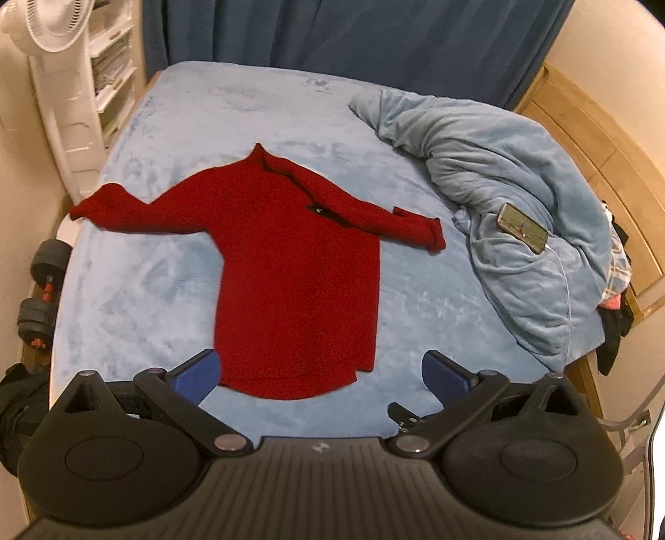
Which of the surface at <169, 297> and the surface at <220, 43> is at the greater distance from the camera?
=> The surface at <220, 43>
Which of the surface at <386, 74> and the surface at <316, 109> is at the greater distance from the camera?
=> The surface at <386, 74>
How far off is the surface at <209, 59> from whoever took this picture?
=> Around 43.3 inches
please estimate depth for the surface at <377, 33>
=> Around 42.9 inches
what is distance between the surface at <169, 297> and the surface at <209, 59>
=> Around 47.8 inches
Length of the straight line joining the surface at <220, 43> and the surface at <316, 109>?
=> Around 23.9 inches
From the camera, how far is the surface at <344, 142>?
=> Around 38.1 inches
